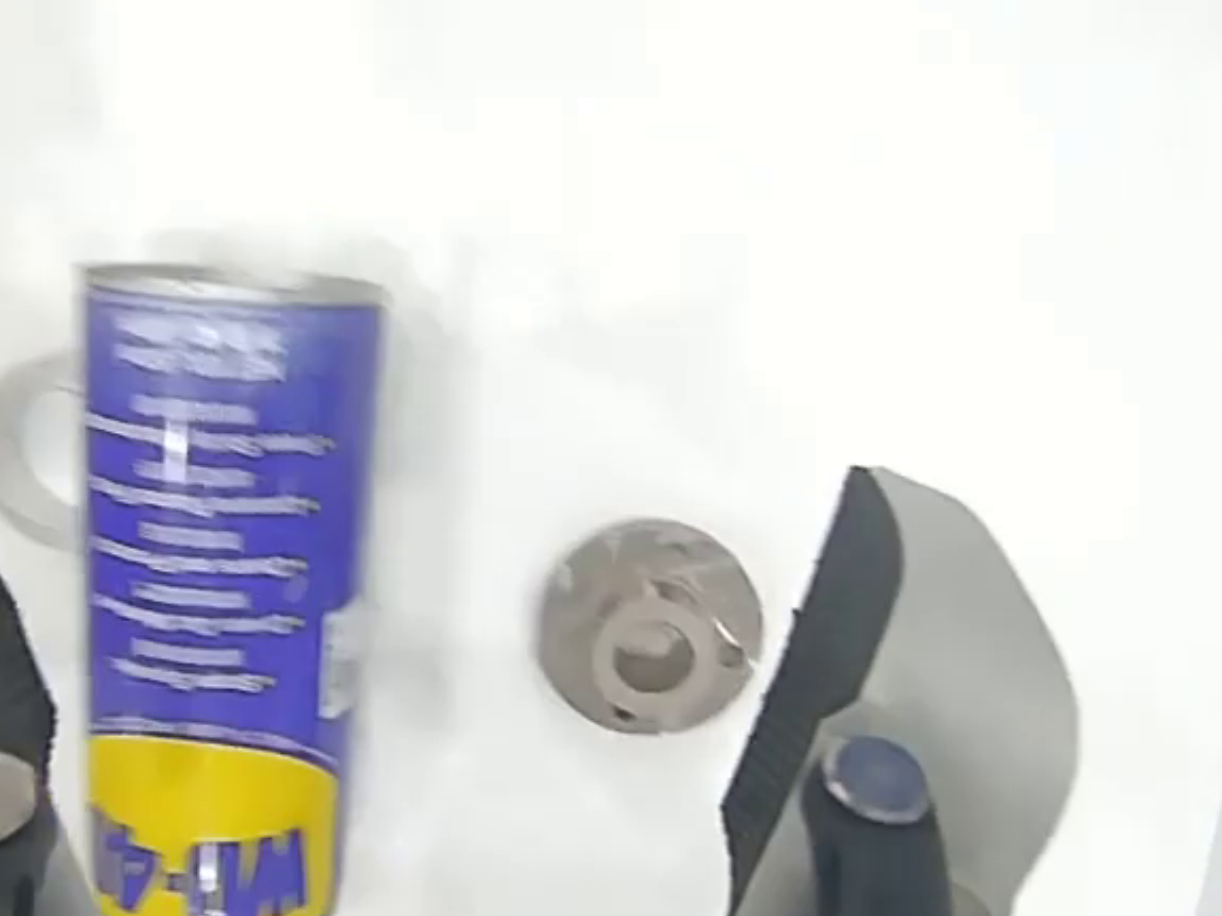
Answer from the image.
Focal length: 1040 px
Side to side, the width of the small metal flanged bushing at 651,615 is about 5.4 cm.
